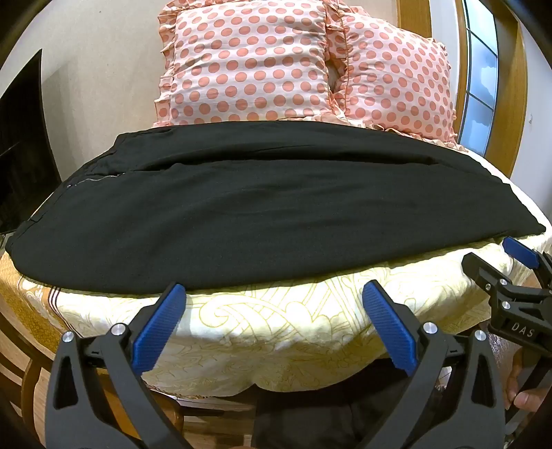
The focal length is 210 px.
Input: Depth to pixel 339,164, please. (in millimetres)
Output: Pixel 339,164 sits about 240 millimetres away.
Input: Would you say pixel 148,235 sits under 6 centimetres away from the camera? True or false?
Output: False.
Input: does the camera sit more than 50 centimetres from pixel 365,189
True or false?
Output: False.
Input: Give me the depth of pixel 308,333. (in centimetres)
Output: That's 10 centimetres.
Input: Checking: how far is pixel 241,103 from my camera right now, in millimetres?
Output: I'd say 439 millimetres.
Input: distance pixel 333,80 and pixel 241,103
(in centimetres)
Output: Looks like 30 centimetres.
